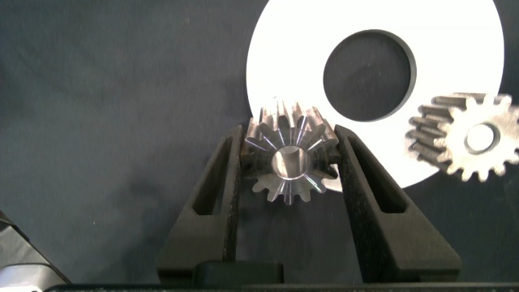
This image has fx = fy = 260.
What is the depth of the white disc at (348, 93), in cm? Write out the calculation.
Actual size ≈ 13.0 cm
Opposite edges: (248, 93), (495, 93)
Size in the image = 495 - 248 = 247 px
Distance = focal length · actual size / size in the image = 260 · 13.0 / 247 = 13.7 cm
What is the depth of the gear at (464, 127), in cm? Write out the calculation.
Actual size ≈ 4.0 cm
Opposite edges: (464, 93), (464, 180)
Size in the image = 180 - 93 = 87 px
Distance = focal length · actual size / size in the image = 260 · 4.0 / 87 = 12.0 cm
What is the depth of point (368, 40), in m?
0.145
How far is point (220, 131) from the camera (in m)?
0.166
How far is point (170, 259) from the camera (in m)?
0.065
